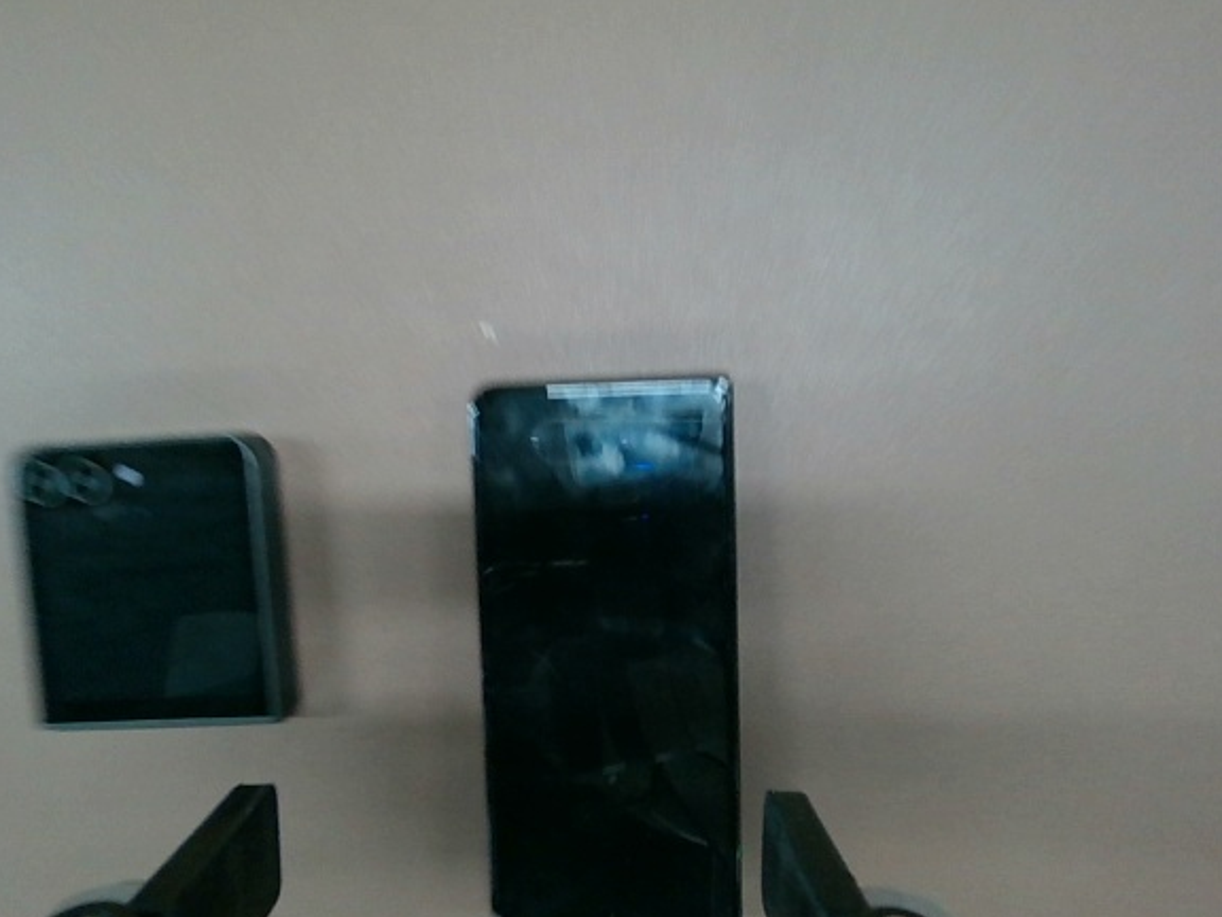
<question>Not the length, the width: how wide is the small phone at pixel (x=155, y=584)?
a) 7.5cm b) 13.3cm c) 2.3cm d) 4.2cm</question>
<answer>a) 7.5cm</answer>
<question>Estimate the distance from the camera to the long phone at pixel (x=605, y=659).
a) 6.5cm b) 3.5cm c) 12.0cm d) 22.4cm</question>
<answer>d) 22.4cm</answer>
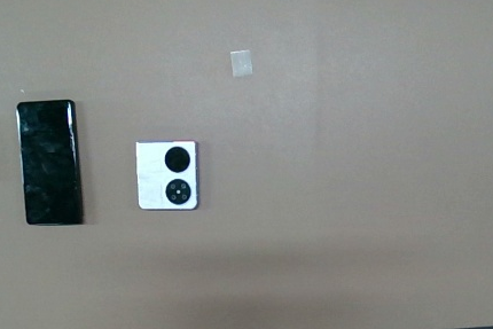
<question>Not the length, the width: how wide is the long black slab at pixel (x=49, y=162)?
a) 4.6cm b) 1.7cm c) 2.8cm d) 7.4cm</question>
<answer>d) 7.4cm</answer>
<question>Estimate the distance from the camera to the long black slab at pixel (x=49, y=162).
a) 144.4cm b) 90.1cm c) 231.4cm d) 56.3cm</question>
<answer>d) 56.3cm</answer>
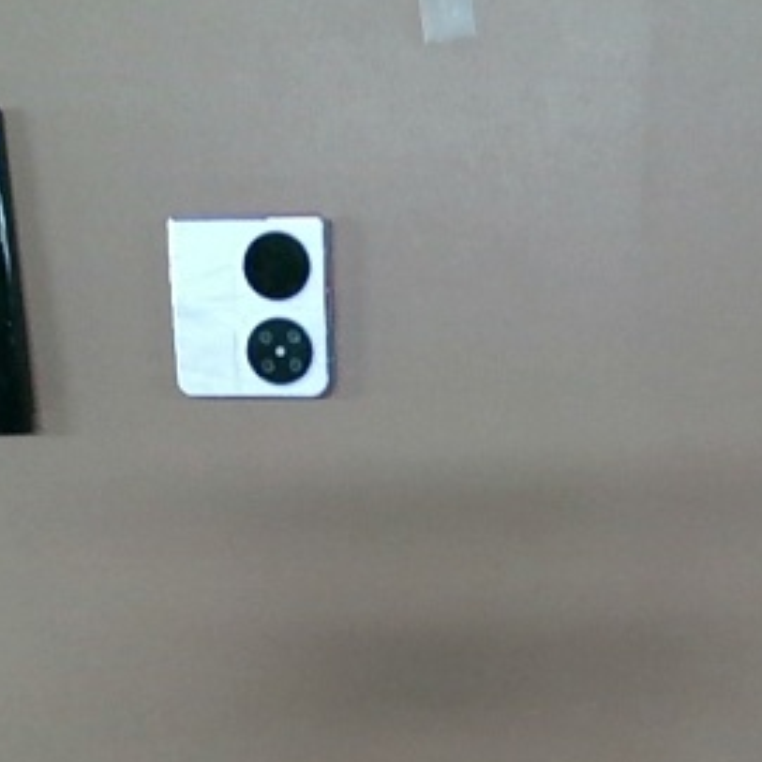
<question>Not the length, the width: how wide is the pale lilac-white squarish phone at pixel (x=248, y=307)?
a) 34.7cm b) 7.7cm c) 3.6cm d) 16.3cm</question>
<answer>b) 7.7cm</answer>
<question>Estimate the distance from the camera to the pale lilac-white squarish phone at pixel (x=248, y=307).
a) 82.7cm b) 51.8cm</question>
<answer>b) 51.8cm</answer>
